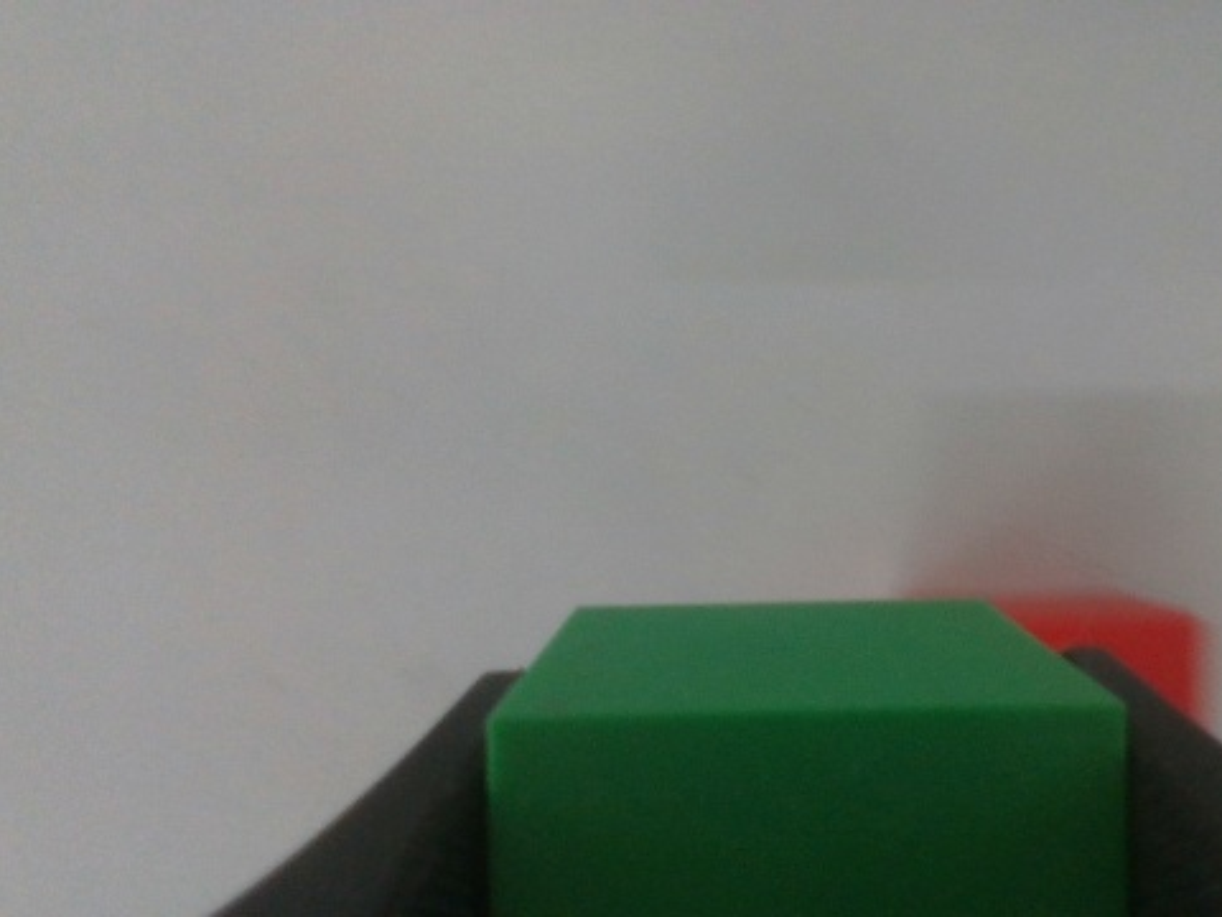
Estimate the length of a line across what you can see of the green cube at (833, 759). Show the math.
Physical size ≈ 5.3 cm
Endpoints: (490, 759), (1123, 759)
Apparent size = 1123 - 490 = 633 px
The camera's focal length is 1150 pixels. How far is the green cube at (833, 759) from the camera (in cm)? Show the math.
Depth = focal length * physical size / apparent size = 1150 * 5.3 / 633 = 9.6 cm
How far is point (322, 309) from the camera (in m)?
0.260
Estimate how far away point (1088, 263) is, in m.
0.258
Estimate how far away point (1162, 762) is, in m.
0.092
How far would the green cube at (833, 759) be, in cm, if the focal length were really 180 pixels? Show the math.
Depth = focal length * physical size / apparent size = 180 * 5.3 / 633 = 1.5 cm
